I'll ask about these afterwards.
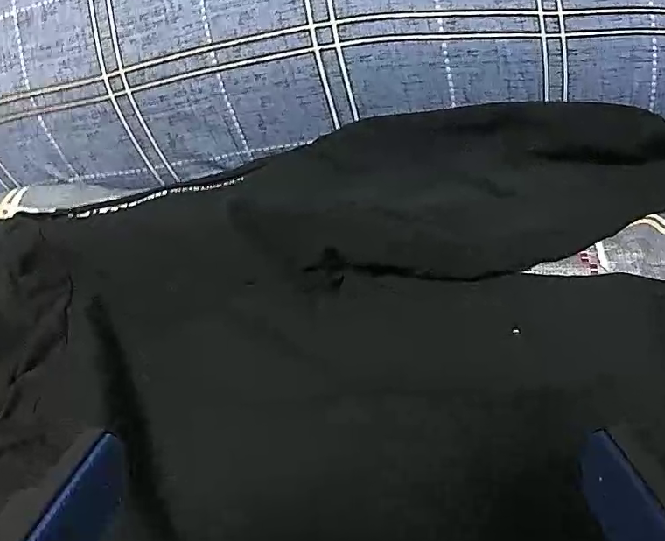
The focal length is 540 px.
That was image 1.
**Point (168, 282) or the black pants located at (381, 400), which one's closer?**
The black pants located at (381, 400).

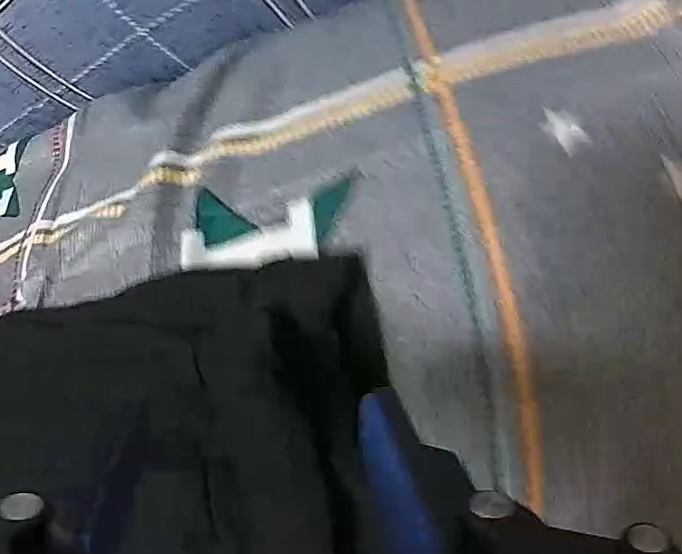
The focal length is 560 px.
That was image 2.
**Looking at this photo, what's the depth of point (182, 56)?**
316 millimeters.

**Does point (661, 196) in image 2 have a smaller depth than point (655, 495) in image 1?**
No.

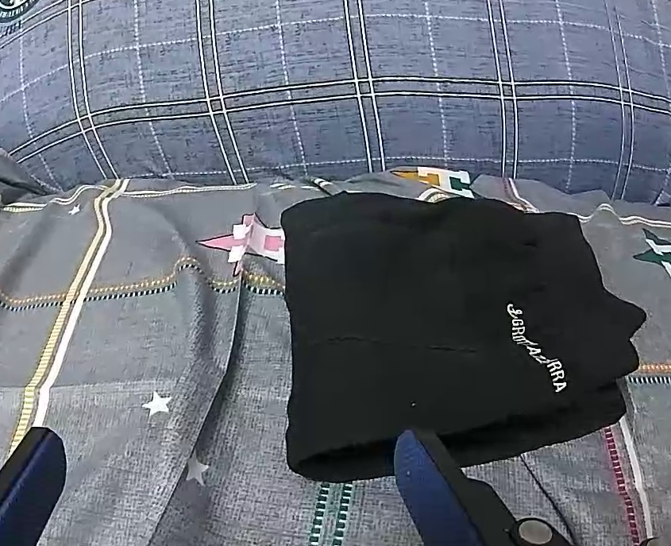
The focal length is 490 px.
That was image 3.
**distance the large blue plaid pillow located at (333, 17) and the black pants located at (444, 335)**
376 millimeters.

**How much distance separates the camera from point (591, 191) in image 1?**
317 millimeters.

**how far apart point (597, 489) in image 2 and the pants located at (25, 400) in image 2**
222 millimeters.

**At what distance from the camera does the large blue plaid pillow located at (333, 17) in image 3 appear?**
460 millimeters.

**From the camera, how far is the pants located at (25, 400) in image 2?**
210 millimeters.

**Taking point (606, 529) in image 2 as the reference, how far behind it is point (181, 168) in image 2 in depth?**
113 millimeters.

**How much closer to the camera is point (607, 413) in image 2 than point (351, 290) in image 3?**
88 millimeters.

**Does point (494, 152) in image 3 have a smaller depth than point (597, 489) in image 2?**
No.

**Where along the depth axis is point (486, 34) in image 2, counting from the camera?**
230 millimeters.

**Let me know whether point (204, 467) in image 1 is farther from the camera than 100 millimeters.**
Yes.

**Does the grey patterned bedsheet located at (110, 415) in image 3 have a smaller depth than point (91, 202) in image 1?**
Yes.

